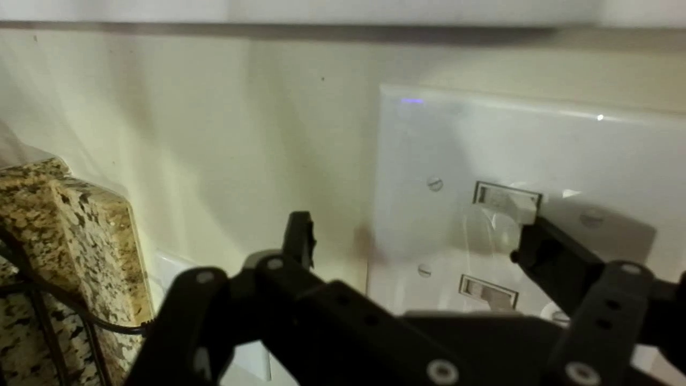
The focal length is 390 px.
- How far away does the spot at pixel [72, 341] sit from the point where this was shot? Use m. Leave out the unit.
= 0.430
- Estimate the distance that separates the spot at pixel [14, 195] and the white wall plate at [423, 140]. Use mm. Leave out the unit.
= 384
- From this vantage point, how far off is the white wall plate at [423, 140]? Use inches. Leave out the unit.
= 6.8
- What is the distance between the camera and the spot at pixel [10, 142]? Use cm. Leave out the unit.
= 45.6
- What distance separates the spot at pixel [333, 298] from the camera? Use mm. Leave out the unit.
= 93
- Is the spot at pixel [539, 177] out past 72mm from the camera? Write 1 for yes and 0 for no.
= 1
